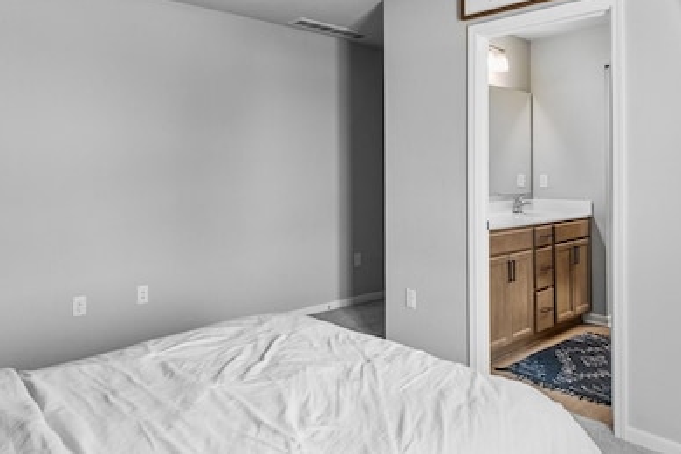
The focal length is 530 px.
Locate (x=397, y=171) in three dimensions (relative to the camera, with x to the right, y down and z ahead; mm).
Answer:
(391, -380, 3619)

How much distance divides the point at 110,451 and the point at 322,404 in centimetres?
56

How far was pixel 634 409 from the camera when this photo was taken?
2.55 meters

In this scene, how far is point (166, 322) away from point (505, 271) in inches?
92.7

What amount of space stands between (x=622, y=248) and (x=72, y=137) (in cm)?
321

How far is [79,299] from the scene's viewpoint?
3.44 metres

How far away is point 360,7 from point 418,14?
0.57 meters

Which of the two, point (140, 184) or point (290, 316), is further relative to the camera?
point (140, 184)

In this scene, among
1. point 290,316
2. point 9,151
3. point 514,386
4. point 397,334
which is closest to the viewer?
point 514,386

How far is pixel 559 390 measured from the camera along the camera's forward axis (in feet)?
10.3

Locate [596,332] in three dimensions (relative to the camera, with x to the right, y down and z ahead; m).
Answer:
(2.03, 0.83, 4.20)

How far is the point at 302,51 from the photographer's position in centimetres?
447

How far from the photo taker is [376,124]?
5.09 meters

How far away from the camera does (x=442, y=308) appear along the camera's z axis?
343 cm

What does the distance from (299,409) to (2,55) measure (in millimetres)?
2821

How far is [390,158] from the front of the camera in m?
3.65

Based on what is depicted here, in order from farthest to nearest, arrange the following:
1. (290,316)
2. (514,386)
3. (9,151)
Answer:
(9,151)
(290,316)
(514,386)

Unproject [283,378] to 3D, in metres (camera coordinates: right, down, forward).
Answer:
(-0.18, 0.49, 1.77)

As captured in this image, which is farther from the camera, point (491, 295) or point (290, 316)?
point (491, 295)

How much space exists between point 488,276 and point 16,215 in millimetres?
2823

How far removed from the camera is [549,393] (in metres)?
3.09

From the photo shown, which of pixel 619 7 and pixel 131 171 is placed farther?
pixel 131 171

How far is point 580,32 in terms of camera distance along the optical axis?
175 inches
